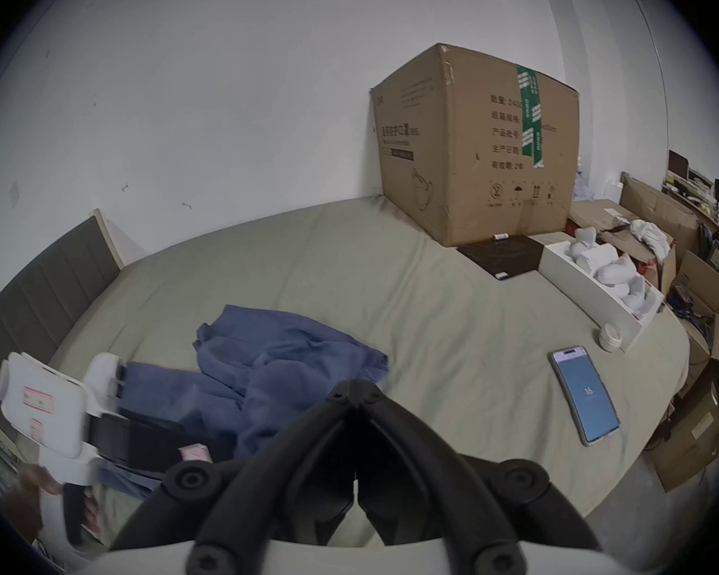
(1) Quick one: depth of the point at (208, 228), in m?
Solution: 0.975 m.
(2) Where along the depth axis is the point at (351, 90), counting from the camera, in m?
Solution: Roughly 0.779 m from the viewpoint.
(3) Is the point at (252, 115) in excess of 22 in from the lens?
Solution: yep
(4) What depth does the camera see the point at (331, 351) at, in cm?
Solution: Looks like 32.3 cm.
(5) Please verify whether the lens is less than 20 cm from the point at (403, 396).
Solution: nope
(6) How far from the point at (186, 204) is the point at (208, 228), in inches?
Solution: ~6.6 in
